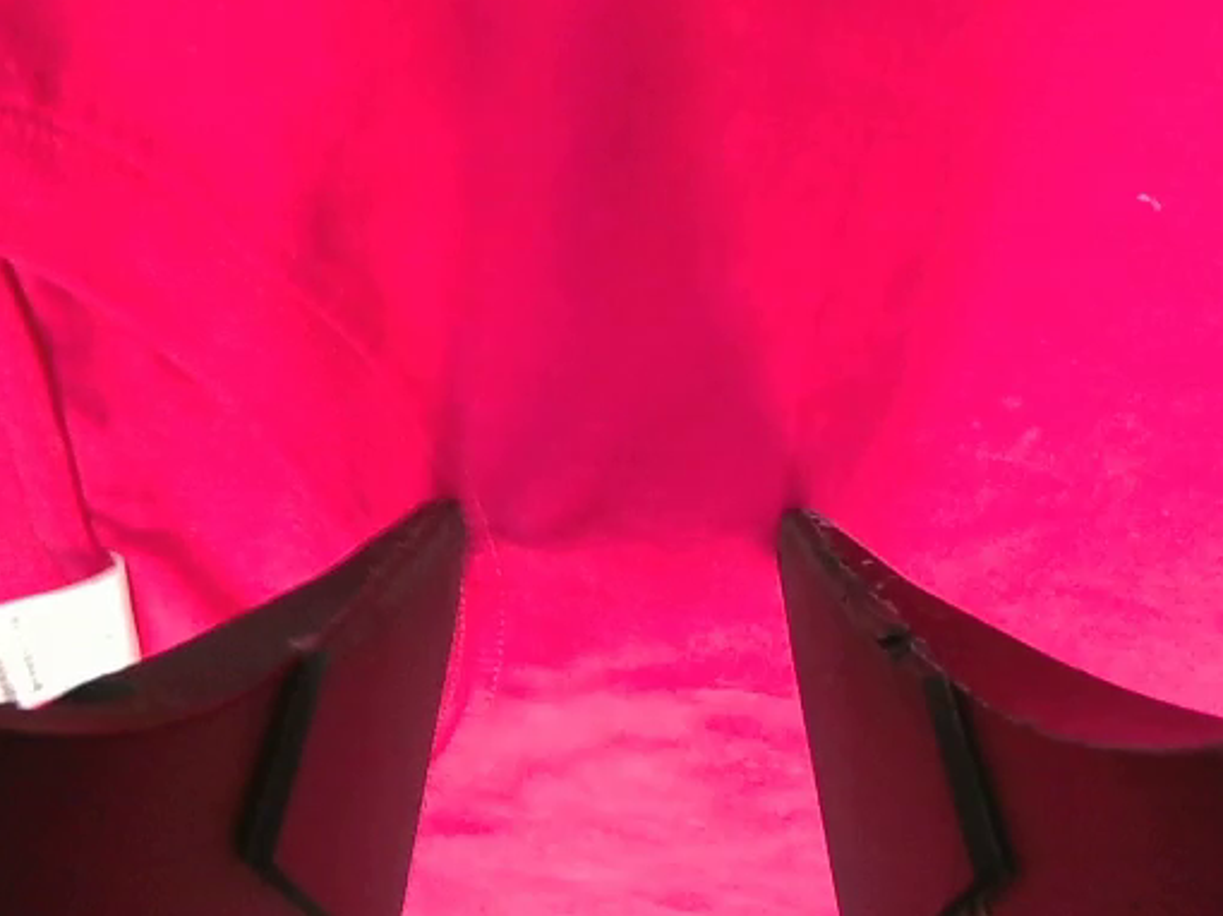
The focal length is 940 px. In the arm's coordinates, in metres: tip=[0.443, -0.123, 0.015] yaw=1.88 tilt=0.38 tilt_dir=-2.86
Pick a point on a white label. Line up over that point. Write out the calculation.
White label: at (29, 641)
Spot straight below the gripper: (619, 532)
Error right in the picture ≈ -0.105 m
Error up in the picture ≈ -0.027 m
Picture right, in the arm's axes = (cos(yaw), sin(yaw)) = (cos(1.88), sin(1.88)) = (-0.304, 0.953)
Picture up, in the arm's axes = (-sin(yaw), cos(yaw)) = (-0.953, -0.304)
Move = error right × picture right + error up × picture up = -0.105 × (-0.304, 0.953) + (-0.027) × (-0.953, -0.304) = (0.058, -0.092) m
Goal = tip + move = (0.443, -0.123) + (0.058, -0.092) = (0.501, -0.215) m
Distance to move = √(0.058² + (-0.092)²) = 0.109 m
Lined up before moving (within 0.02 m)? 0.109 ≥ 0.02, so no
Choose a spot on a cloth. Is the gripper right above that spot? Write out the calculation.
Cloth: at (617, 521)
Spot straight below the gripper: (619, 532)
Error right in the picture ≈ -0.001 m
Error up in the picture ≈ 0.004 m
Picture right, in the arm's axes = (cos(yaw), sin(yaw)) = (cos(1.88), sin(1.88)) = (-0.304, 0.953)
Picture up, in the arm's axes = (-sin(yaw), cos(yaw)) = (-0.953, -0.304)
Move = error right × picture right + error up × picture up = -0.001 × (-0.304, 0.953) + 0.004 × (-0.953, -0.304) = (-0.004, -0.002) m
Goal = tip + move = (0.443, -0.123) + (-0.004, -0.002) = (0.439, -0.125) m
Distance to move = √((-0.004)² + (-0.002)²) = 0.004 m
Lined up (within 0.02 m)? 0.004 < 0.02, so yes
